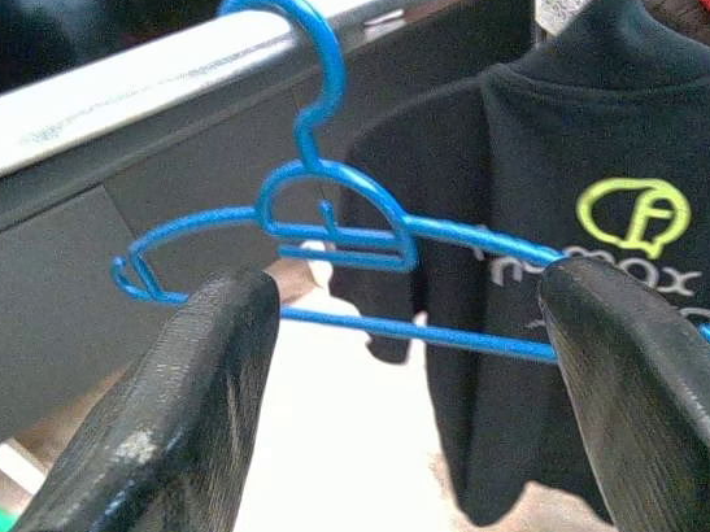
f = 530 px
<question>From where this photo was taken, how far away is the spot at pixel x=573, y=283? Answer in cm. Number only.</question>
<answer>9</answer>
<question>How far does the camera sit from the spot at pixel x=592, y=147? Answer in cm. Number only.</question>
<answer>29</answer>
<question>How far into the scene is the spot at pixel x=116, y=179, counting from the camera? Answer in cm. Number only.</question>
<answer>87</answer>
<question>Compare the spot at pixel x=43, y=1 with the spot at pixel x=522, y=134: which one is closer to the camera?</question>
<answer>spot at pixel x=522, y=134</answer>
